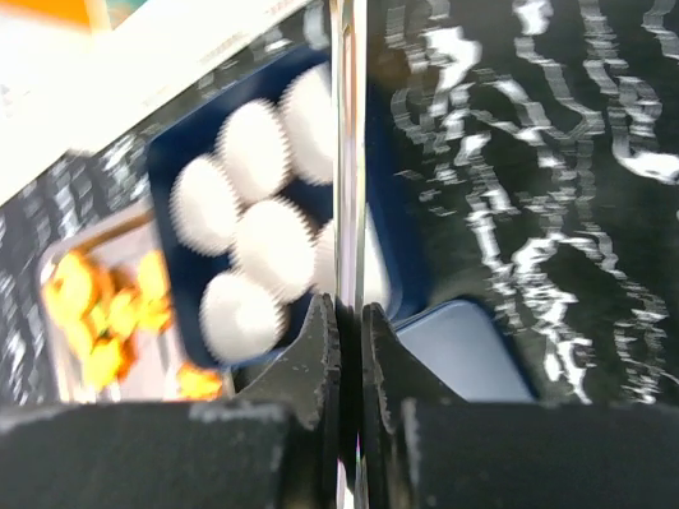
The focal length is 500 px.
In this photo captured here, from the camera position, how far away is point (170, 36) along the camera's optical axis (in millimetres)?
374

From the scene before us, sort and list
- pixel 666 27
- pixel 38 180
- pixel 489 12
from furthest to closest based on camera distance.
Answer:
pixel 38 180 > pixel 489 12 > pixel 666 27

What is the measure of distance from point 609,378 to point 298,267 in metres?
0.205

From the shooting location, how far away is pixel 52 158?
562mm

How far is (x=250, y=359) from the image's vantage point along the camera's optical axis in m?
0.349

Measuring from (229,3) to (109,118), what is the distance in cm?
17.9

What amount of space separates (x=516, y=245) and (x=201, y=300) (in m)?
0.245

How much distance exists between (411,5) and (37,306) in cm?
52.8

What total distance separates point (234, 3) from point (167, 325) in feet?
0.931

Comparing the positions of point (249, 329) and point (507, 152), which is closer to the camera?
point (507, 152)

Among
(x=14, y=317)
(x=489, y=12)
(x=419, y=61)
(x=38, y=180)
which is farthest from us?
(x=14, y=317)

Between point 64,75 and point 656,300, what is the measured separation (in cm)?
44.0

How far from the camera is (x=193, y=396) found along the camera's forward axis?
1.420 ft

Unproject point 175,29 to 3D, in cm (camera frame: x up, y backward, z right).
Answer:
(16.6, -36.8, -12.1)

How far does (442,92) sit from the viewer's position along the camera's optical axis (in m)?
0.322

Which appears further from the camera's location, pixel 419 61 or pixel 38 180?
pixel 38 180

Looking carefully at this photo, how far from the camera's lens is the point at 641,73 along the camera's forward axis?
261 millimetres

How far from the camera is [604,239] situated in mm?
275

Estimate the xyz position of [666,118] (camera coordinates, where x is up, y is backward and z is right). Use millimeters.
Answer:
(73, -256, 175)

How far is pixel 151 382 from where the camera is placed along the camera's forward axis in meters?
0.485

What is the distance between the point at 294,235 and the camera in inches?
13.80

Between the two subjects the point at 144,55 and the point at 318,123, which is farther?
the point at 144,55

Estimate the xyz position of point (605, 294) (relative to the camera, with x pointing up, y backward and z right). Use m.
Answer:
(-0.022, -0.275, 0.150)
